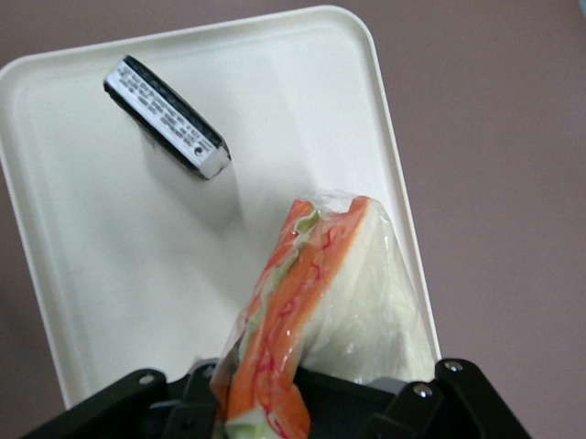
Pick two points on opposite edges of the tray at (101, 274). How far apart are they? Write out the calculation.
Real size ≈ 27.1 cm
Opposite edges: (22, 242), (403, 177)
Size in pixels = sqrt((403 - 22)^2 + (242 - 177)^2) = 387 px
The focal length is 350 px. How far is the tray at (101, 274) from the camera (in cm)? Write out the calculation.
Depth = focal length * real size / size in pixels = 350 * 27.1 / 387 = 24.5 cm
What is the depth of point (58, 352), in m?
0.243
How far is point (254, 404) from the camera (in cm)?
9.9
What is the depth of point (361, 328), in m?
0.144
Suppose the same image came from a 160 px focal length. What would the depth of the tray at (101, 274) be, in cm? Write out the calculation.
Depth = focal length * real size / size in pixels = 160 * 27.1 / 387 = 11.2 cm
